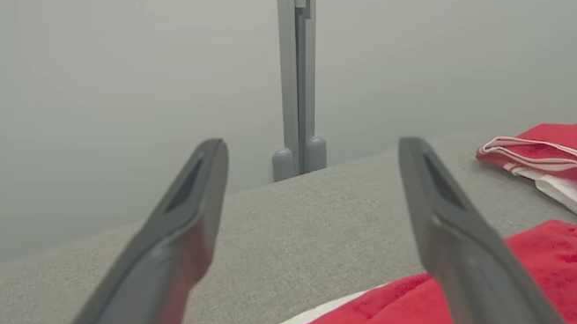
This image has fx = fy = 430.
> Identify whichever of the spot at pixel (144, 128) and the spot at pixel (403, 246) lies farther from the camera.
The spot at pixel (144, 128).
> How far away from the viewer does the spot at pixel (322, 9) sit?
Approx. 68.9 cm.
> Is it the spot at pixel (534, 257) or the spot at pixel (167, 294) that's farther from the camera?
The spot at pixel (534, 257).
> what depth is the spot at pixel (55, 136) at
Approx. 61.7 cm.
